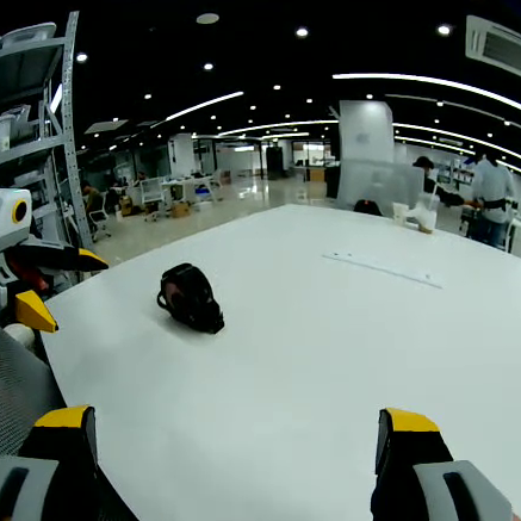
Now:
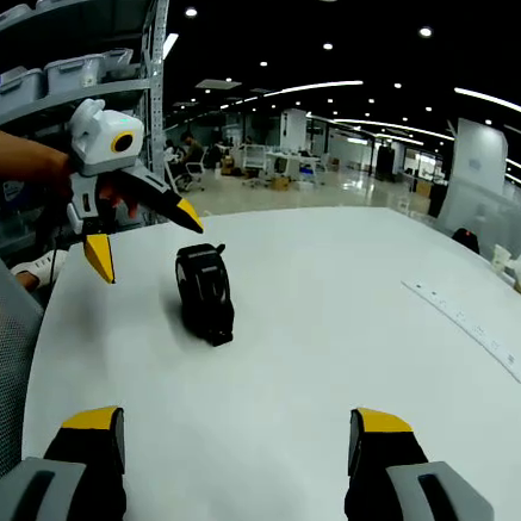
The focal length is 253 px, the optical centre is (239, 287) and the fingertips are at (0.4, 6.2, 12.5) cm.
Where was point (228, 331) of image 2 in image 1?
[220, 320]
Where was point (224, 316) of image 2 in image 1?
[214, 310]
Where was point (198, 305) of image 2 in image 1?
[196, 308]
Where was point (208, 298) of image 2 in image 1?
[201, 300]
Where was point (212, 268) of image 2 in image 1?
[198, 277]
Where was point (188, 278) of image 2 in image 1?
[182, 290]
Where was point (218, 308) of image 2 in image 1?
[208, 306]
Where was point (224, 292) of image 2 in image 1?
[209, 294]
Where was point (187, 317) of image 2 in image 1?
[183, 322]
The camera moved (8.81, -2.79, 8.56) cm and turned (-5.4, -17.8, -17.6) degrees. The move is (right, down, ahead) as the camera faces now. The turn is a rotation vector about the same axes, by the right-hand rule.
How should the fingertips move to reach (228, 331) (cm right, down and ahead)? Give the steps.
Match in image 1: (220, 320)
Lens distortion: small
With the camera's turn undone = (220, 320) rotated by (5.4, 17.8, 17.6) degrees = (293, 301)
Disparity in x = 293 − 228 = 65 px
Pixels from centre = 293 − 239 = 54 px
Depth = (focal length × move right − pixels from centre × move ahead) / disparity = (253 × 8.81 − 54 × 8.56) / 65 = (2228.93 − 462.24) / 65 = 1766.69 / 65 = 27.2 cm
Right of the camera = (x − centre x) × depth / focal length = (228 − 239) × 27.2 / 253 = -1.2 cm
Down from the camera = (y − centre y) × depth / focal length = (331 − 287) × 27.2 / 253 = 4.7 cm
From the fingertips = (right, down, depth) − fingertips = (-1.2, 4.7, 27.2) − (0.4, 6.2, 12.5) = (-1.6, -1.5, 14.7) cm
If I closed now, would that point be between the fingertips? no
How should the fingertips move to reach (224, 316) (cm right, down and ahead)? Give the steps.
Match in image 1: (214, 310)
Lens distortion: small
With the camera's turn undone = (214, 310) rotated by (5.4, 17.8, 17.6) degrees = (290, 290)
Disparity in x = 290 − 224 = 66 px
Pixels from centre = 290 − 239 = 51 px
Depth = (focal length × move right − pixels from centre × move ahead) / disparity = (253 × 8.81 − 51 × 8.56) / 66 = (2228.93 − 436.56) / 66 = 1792.37 / 66 = 27.2 cm
Right of the camera = (x − centre x) × depth / focal length = (224 − 239) × 27.2 / 253 = -1.6 cm
Down from the camera = (y − centre y) × depth / focal length = (316 − 287) × 27.2 / 253 = 3.1 cm
From the fingertips = (right, down, depth) − fingertips = (-1.6, 3.1, 27.2) − (0.4, 6.2, 12.5) = (-2.0, -3.1, 14.7) cm
If I closed now, would that point be between the fingertips? no
